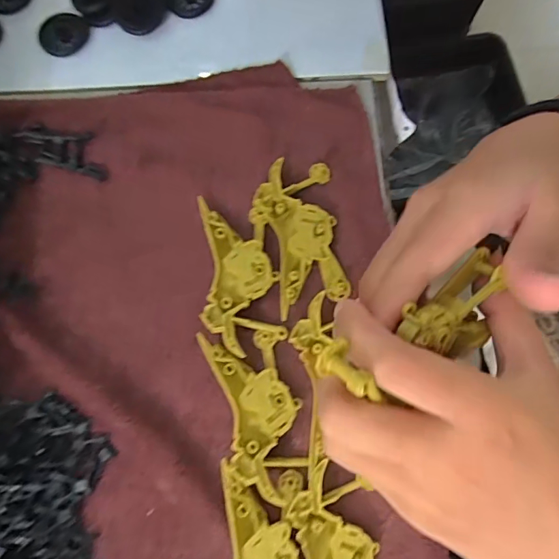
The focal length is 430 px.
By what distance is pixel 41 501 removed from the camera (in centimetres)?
25.3

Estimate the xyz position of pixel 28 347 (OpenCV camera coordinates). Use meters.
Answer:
(-0.157, 0.042, 0.270)

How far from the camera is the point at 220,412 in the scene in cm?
27.3

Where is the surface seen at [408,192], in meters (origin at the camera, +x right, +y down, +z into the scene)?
(0.273, -0.185, 0.903)

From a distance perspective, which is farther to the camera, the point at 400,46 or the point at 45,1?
the point at 400,46

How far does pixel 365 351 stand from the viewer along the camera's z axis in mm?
148

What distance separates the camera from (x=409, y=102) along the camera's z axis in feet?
3.219

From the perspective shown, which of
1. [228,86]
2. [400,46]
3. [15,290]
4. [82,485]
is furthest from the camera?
[400,46]

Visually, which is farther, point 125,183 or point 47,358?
point 125,183

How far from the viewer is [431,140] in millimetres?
980

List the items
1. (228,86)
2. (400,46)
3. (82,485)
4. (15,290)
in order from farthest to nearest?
1. (400,46)
2. (228,86)
3. (15,290)
4. (82,485)

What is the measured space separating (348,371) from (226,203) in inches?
7.42

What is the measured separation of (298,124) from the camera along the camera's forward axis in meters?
0.310

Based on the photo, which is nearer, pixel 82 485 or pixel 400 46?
pixel 82 485

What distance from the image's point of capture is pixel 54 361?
268mm

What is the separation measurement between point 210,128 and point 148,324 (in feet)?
0.481

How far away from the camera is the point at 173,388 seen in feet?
0.898

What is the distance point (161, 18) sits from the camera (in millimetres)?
336

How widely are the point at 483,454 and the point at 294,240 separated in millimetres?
177

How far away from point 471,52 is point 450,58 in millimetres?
55

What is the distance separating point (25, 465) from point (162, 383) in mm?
88

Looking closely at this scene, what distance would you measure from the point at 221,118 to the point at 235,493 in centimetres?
24.9

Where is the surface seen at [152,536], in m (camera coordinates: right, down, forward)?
(-0.076, 0.153, 0.259)
